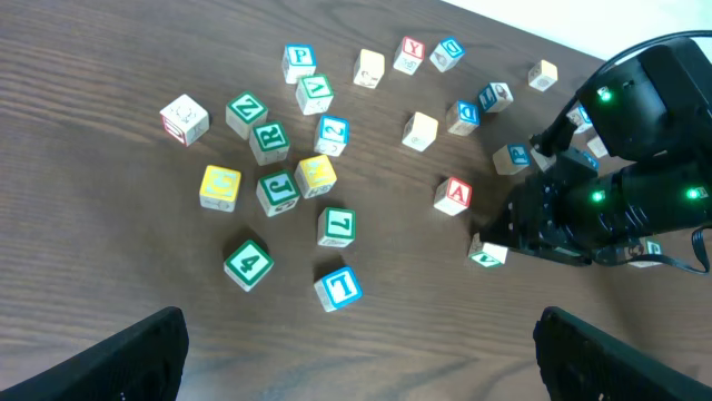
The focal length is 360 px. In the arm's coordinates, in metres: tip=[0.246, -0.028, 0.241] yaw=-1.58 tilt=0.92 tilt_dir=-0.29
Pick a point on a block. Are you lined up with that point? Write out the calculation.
Block: pixel (184, 116)
Going straight down, the gripper lands at: (256, 350)
Error right in the image ≈ -0.093 m
Error up in the image ≈ 0.198 m
Image right, in the arm's axes = (cos(yaw), sin(yaw)) = (cos(-1.58), sin(-1.58)) = (-0.009, -1.000)
Image up, in the arm's axes = (-sin(yaw), cos(yaw)) = (1.000, -0.009)
Move = error right × image right + error up × image up = -0.093 × (-0.009, -1.000) + 0.198 × (1.000, -0.009) = (0.199, 0.091) m
Goal = tip + move = (0.246, -0.028) + (0.199, 0.091) = (0.445, 0.063) m
Length of the move = √(0.199² + 0.091²) = 0.219 m
Lined up (within 0.02 m)? 0.219 ≥ 0.02, so no
